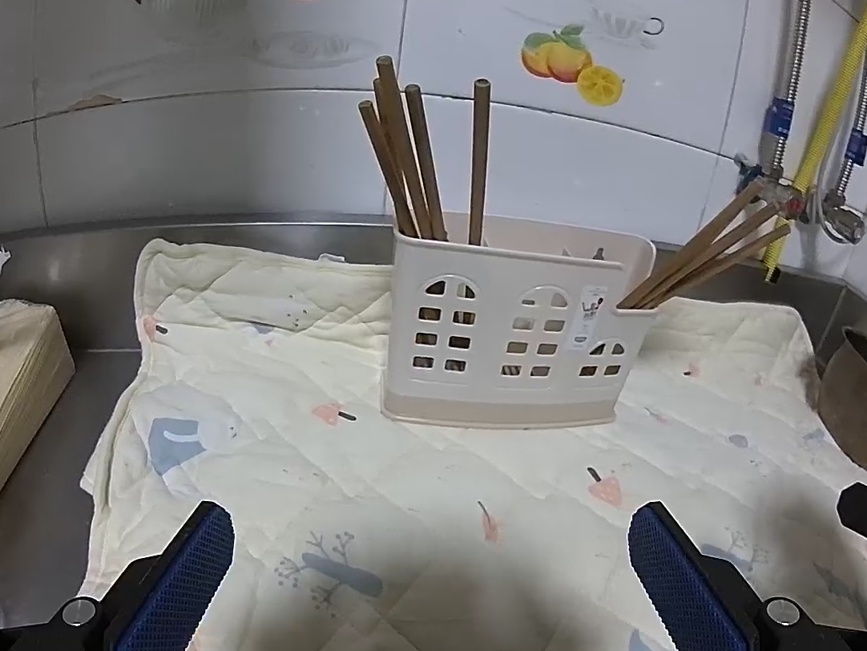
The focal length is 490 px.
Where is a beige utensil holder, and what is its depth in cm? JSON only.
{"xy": [513, 332], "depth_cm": 32.4}
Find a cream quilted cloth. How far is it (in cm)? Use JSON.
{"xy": [433, 650], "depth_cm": 22.0}
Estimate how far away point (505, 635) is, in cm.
23.0
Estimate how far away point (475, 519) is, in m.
0.296
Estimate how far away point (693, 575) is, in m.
0.072
